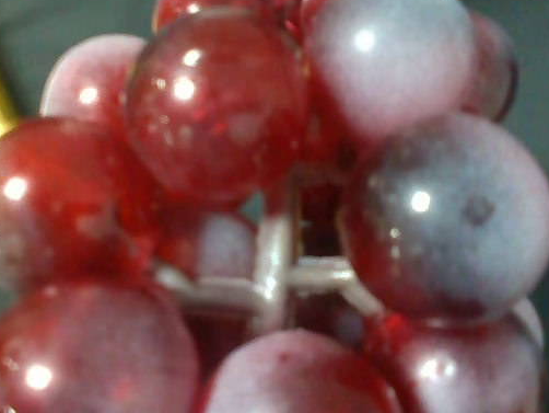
Euclidean distance the spot at <130, 32> to the spot at <55, 19> (mm): 34
measured depth of the spot at <130, 32> (mm): 277
real distance the spot at <51, 33> to the spot at <13, 2> (mm): 22
the spot at <51, 33> observed depth (mm): 280
